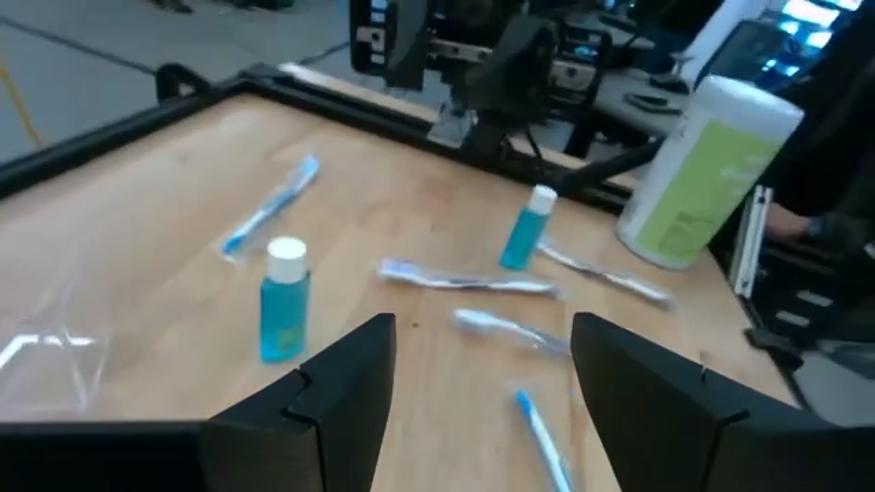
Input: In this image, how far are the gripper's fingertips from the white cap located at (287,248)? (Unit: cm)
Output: About 18.6 centimeters straight-line.
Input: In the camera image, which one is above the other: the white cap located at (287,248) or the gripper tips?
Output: The white cap located at (287,248) appears above the gripper tips in the camera image.
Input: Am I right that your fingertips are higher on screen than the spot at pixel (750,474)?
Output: Yes.
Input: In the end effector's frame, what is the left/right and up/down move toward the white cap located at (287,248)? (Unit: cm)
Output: Go 10.2 centimeters to the left and 3.4 centimeters down.
